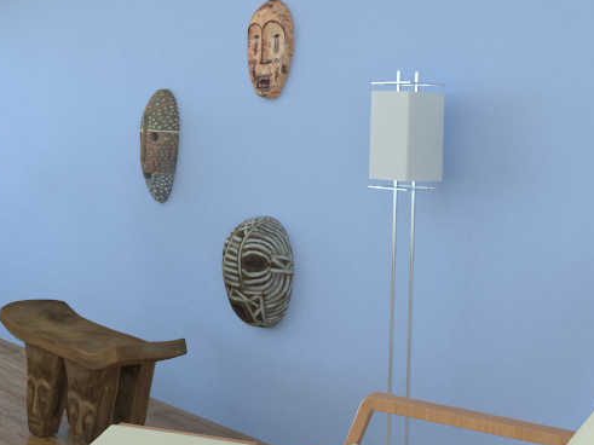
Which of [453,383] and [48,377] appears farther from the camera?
[48,377]

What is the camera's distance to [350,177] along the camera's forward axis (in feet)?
13.5

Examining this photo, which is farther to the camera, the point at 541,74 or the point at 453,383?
the point at 453,383

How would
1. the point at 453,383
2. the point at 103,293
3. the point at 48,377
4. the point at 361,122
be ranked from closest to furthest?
the point at 453,383 → the point at 361,122 → the point at 48,377 → the point at 103,293

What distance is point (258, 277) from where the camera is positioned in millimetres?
4344

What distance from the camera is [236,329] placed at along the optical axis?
4.69 metres

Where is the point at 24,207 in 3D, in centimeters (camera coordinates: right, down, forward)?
(-157, -9, 614)

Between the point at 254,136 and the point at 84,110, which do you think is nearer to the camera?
the point at 254,136

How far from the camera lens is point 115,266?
17.8 ft

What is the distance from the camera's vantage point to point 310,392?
4.34m

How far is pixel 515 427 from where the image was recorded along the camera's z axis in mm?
2822

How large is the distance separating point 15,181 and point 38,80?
643 millimetres

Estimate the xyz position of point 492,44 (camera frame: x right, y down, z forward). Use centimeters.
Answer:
(65, -60, 358)

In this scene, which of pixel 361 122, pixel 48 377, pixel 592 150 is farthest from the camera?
pixel 48 377

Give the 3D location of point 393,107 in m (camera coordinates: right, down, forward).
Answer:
(0.32, -0.39, 3.59)

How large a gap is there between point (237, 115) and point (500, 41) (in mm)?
1421

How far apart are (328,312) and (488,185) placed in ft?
3.05

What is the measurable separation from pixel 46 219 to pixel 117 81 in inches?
40.9

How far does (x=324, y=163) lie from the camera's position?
422 cm

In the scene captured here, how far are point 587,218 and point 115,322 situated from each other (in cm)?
280

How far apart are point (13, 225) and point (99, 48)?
1359 millimetres

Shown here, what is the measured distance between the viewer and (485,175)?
11.9ft

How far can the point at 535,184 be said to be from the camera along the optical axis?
11.4ft
